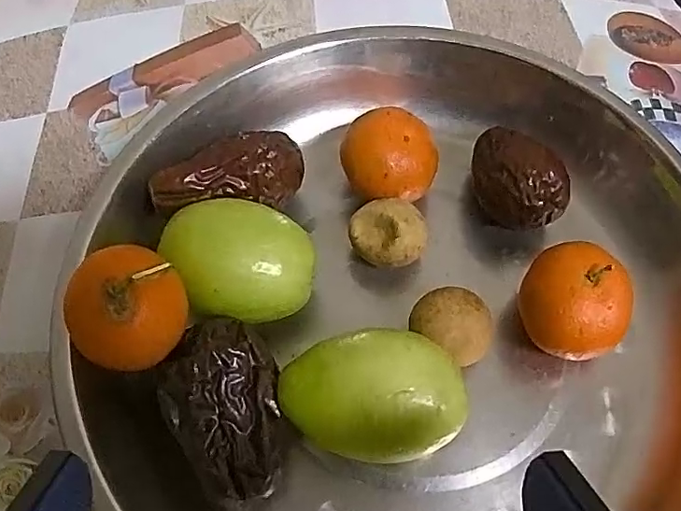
- How long would the wrinkled dark date at <227, 411> be if I held it up to a ruler? Tell me briefly.
- around 53 millimeters
- need width of the green fruit at <374, 397>
Tell me briefly.
- Probably around 53 millimeters.
- Which sits further from the lens, the steel bowl at <661, 182> or the green fruit at <374, 397>? Tell me briefly.
- The steel bowl is the more distant one.
- the wrinkled dark date at <227, 411>, width
Tell me briefly.
- Something like 33 millimeters.
- What's the depth to the wrinkled dark date at <227, 411>? Tell me briefly.
- That's 156 millimeters.
- how far is the steel bowl at <661, 182> from the wrinkled dark date at <227, 411> in real life
Tell me briefly.
- Best guess: 176 millimeters.
